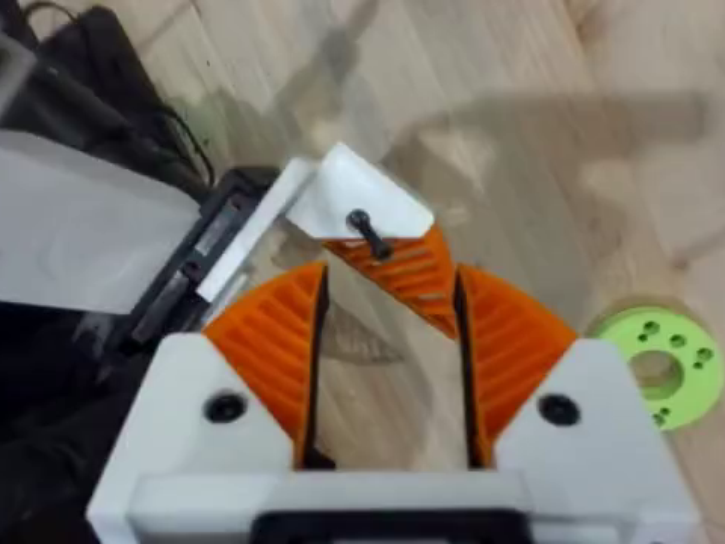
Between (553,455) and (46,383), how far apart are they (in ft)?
4.113

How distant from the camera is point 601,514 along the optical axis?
9.4 centimetres

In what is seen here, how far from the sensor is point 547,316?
14.2 centimetres

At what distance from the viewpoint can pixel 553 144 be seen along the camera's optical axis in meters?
0.363

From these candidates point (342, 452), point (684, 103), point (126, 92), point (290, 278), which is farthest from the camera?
point (342, 452)

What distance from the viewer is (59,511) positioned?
40.86 inches

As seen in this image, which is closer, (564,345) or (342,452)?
(564,345)

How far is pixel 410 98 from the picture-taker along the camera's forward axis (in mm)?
378

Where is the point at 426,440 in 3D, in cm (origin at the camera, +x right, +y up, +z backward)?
(5.1, -13.3, -43.6)

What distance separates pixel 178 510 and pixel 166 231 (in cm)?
14.7

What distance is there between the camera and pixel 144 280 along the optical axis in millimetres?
229

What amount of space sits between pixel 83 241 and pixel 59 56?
0.289 meters

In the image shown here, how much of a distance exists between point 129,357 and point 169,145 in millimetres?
224

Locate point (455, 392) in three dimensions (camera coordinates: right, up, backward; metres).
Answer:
(0.071, -0.092, -0.421)

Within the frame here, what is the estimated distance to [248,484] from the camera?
9.7 cm

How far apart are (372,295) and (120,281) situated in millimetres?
224

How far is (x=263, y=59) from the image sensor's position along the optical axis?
395mm

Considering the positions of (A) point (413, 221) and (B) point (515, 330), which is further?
(A) point (413, 221)

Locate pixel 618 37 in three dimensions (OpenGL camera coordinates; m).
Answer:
(0.160, 0.148, -0.340)

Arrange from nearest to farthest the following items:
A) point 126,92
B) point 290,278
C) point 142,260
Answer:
point 290,278
point 142,260
point 126,92

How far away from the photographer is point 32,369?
112.9cm

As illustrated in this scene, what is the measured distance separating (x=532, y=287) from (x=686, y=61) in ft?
0.563

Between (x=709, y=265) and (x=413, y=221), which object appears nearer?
(x=413, y=221)
